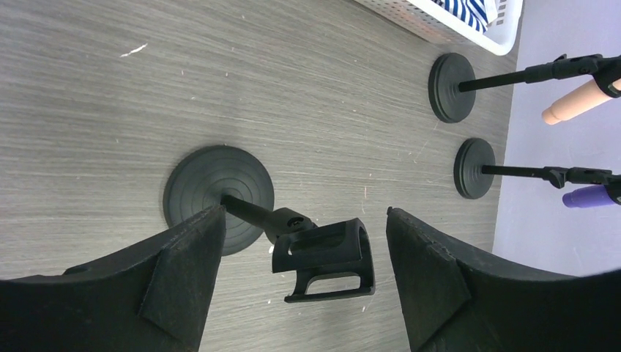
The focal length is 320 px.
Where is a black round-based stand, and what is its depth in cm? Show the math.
Location: (475, 154)
Endpoints: (470, 199), (477, 137)
Apparent size = √((477 - 470)² + (199 - 137)²) = 62 px
Physical size ≈ 10.9 cm
Distance from the camera = focal length × physical size / apparent size = 320 × 10.9 / 62 = 56.3 cm
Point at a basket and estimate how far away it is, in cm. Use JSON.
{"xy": [419, 15], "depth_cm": 37.5}
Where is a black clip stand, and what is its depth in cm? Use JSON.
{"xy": [453, 87], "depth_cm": 50.0}
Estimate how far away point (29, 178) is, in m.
0.24
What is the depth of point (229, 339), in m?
0.35
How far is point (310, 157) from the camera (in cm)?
38.5
